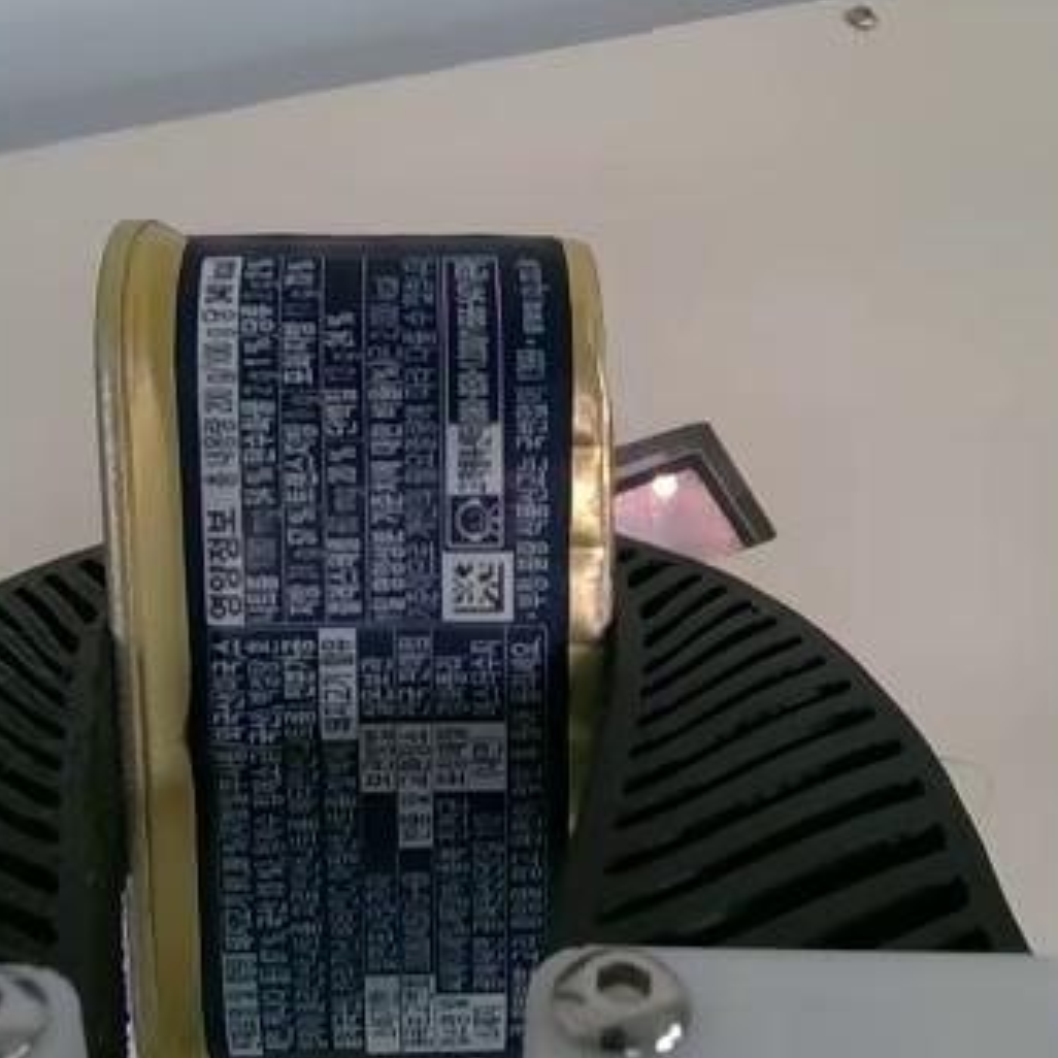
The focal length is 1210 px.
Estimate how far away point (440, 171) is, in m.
0.490
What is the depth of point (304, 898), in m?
0.116
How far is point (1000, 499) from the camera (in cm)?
44.6
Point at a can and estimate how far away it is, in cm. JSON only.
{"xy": [354, 428], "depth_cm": 11.2}
